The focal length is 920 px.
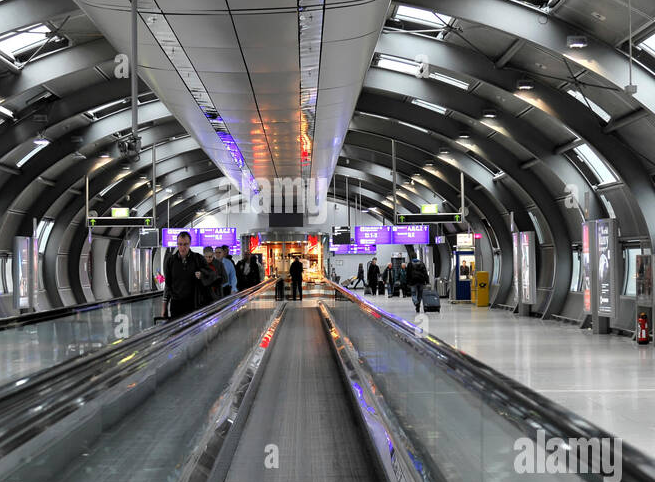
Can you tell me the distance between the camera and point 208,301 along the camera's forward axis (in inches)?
906

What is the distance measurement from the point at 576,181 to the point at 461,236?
13.0 metres

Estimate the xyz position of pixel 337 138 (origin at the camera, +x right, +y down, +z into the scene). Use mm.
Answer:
(253, -2761, 24914)

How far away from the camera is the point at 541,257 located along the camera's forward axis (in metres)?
38.5

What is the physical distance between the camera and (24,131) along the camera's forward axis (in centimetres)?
2847

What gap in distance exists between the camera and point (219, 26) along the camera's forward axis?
12.8 metres

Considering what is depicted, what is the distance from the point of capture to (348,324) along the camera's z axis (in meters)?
18.7

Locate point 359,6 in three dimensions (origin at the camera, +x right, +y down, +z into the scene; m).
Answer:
(0.41, -3.11, 12.27)

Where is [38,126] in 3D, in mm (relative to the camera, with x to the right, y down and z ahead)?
(-8989, -3561, 28200)

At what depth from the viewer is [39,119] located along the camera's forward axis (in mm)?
27926

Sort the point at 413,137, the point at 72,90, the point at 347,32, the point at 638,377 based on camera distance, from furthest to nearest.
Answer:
the point at 413,137 > the point at 72,90 > the point at 638,377 > the point at 347,32

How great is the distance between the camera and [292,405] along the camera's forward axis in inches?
520

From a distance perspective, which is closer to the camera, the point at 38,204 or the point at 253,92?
the point at 253,92

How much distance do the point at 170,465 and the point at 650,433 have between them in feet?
21.9

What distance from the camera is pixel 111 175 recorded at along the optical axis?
43.3m

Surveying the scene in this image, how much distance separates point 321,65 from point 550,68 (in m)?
9.04

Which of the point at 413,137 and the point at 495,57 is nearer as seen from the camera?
the point at 495,57

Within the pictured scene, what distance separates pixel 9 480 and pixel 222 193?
63.9 m

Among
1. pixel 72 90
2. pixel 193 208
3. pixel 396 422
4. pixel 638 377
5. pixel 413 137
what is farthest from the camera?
pixel 193 208

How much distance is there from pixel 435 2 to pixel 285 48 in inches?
212

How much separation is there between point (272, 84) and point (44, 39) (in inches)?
344

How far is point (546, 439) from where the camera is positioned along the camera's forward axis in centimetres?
373
